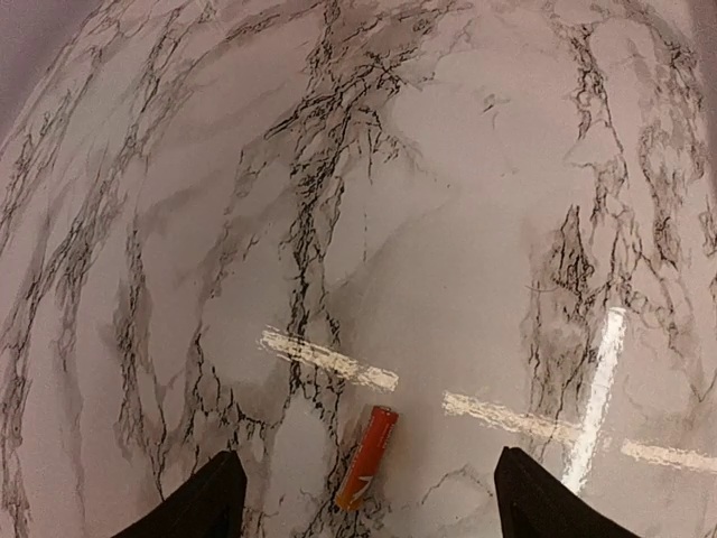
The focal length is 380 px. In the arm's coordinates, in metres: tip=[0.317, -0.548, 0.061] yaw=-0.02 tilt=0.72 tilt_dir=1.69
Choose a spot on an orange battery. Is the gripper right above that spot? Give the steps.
Orange battery: at (366, 457)
Where the gripper would land: (383, 450)
Offset right in the image ≈ -0.007 m
Offset up in the image ≈ -0.003 m
Image right, in the arm's axes = (cos(yaw), sin(yaw)) = (cos(-0.02), sin(-0.02)) = (1.000, -0.020)
Image up, in the arm's axes = (-sin(yaw), cos(yaw)) = (0.020, 1.000)
Move = offset right * image right + offset up * image up = -0.007 * (1.000, -0.020) + (-0.003) * (0.020, 1.000) = (-0.007, -0.003) m
New position = tip + move = (0.317, -0.548) + (-0.007, -0.003) = (0.310, -0.551) m
Length of the move = sqrt((-0.007)^2 + (-0.003)^2) = 0.008 m
Lined up (within 0.02 m)? 0.008 < 0.02, so yes
